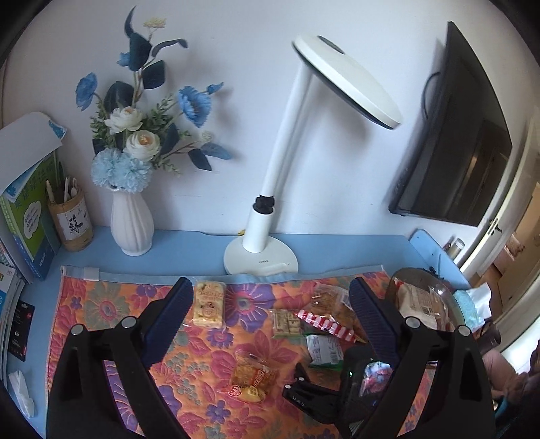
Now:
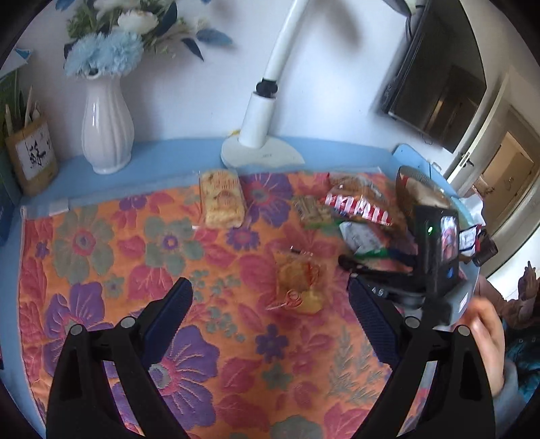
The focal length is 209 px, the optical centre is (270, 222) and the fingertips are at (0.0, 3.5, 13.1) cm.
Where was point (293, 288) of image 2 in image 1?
[237, 384]
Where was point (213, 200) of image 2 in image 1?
[200, 308]
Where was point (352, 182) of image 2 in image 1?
[328, 300]
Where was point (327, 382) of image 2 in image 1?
out of view
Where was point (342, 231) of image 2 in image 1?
[307, 342]
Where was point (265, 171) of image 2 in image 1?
[253, 282]
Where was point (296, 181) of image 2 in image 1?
[280, 292]
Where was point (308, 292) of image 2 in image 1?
[248, 389]
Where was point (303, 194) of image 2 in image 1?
[281, 306]
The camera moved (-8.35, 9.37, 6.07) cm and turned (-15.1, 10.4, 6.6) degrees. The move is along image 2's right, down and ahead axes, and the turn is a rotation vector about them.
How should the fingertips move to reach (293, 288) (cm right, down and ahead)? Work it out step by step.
Match in image 1: (237, 384)
Lens distortion: large, but it has little effect on this depth
Without the rotation = (237, 384) rotated by (15.1, -10.4, -6.6) degrees = (219, 317)
Parallax in x = 219 - 293 = -74 px
Pixels from centre = 219 - 270 = -51 px
Depth = (focal length * move right - pixels from centre * move ahead) / parallax = (209 * (-8.35) - (-51) * 6.07) / (-74) = (-1745.15 - (-309.57)) / (-74) = -1435.58 / (-74) = 19.4 cm
Right of the camera: about 2.3 cm
Down from the camera: about 6.3 cm
Offset = (right, down, depth) - fingertips = (2.3, 6.3, 19.4) - (0.0, 3.5, 13.1) = (2.3, 2.8, 6.3) cm
If I closed now, would that point be between the fingertips? no
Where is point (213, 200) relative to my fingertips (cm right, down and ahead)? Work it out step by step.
Match in image 1: (200, 308)
Lens distortion: too large to triangulate
Depth by eye: about 22.7 cm
Right of the camera: about -6.3 cm
Down from the camera: about -2.5 cm
Offset = (right, down, depth) - fingertips = (-6.3, -2.5, 22.7) - (0.0, 3.5, 13.1) = (-6.3, -6.0, 9.6) cm
If I closed now, would that point be between the fingertips? no
